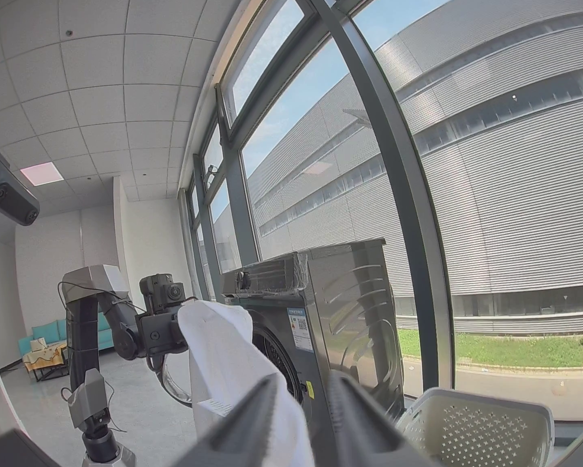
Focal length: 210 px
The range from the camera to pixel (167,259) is 4.367 m.
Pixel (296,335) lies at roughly 0.494 m from the camera.
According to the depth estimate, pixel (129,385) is 1.555 m from the camera.
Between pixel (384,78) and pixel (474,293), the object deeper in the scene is pixel (384,78).
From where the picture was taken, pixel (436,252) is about 0.647 m away.
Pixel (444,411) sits 0.406 m from the camera.
